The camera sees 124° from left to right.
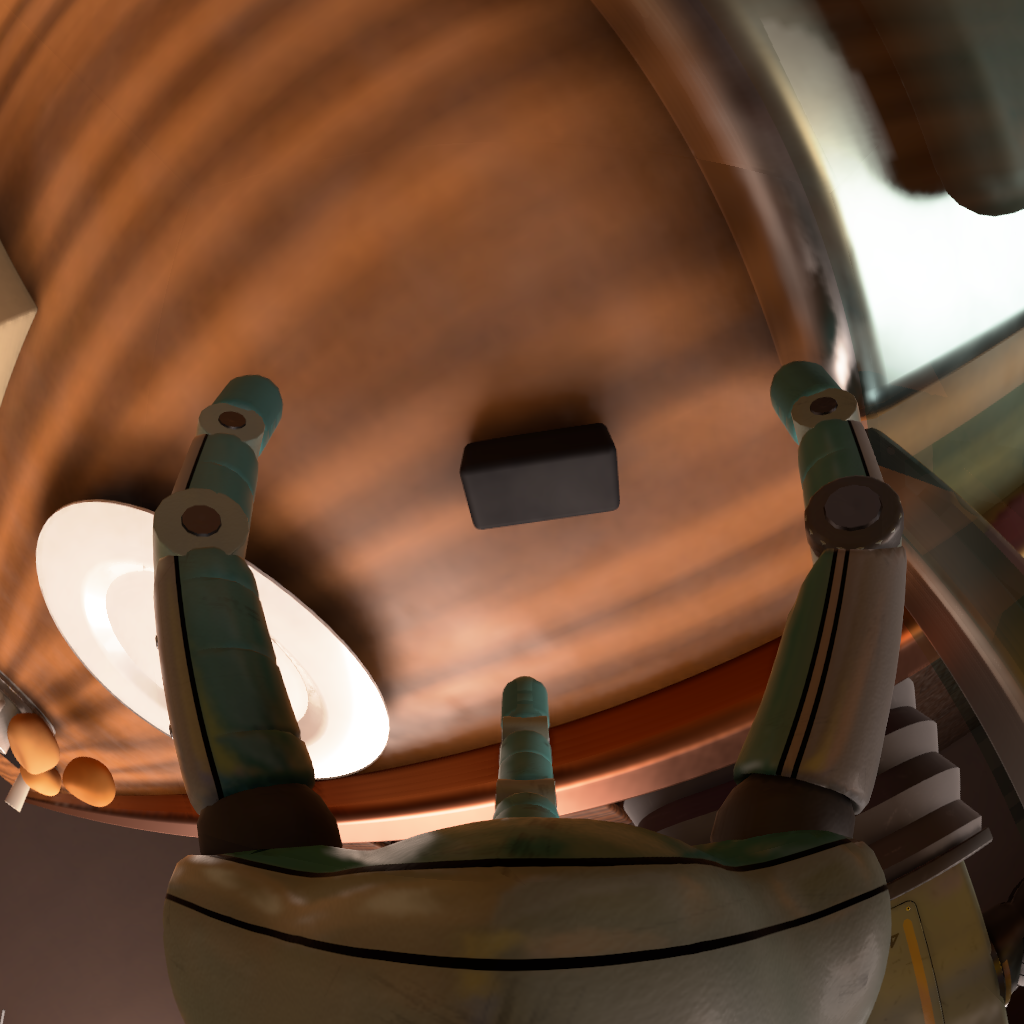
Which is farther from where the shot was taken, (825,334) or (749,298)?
(749,298)

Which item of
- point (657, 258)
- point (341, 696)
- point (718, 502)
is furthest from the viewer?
point (341, 696)

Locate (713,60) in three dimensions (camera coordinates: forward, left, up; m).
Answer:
(0.065, -0.046, 0.103)

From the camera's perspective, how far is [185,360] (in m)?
0.147

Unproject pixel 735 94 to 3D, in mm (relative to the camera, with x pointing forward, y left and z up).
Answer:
(69, -51, 96)

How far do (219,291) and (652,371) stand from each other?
15.8 centimetres

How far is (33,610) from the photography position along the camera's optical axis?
241 millimetres

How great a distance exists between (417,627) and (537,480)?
0.366 feet

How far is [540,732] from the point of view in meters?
0.152

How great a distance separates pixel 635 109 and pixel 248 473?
0.149m

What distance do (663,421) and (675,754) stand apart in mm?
183

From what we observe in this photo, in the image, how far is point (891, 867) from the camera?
18.1cm

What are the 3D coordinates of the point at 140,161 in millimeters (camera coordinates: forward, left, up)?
(100, 138, 130)

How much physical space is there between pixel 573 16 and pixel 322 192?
99 mm

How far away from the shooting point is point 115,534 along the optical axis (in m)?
0.174

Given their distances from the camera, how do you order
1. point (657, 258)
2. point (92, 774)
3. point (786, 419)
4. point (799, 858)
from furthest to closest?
point (92, 774)
point (657, 258)
point (786, 419)
point (799, 858)

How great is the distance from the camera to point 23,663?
29.7cm

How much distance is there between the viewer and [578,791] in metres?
0.249

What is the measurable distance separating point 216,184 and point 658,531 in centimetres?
21.8

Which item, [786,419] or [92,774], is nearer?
[786,419]

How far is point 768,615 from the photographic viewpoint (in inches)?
8.73

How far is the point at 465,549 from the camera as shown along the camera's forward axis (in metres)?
0.196

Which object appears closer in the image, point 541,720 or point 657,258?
point 657,258
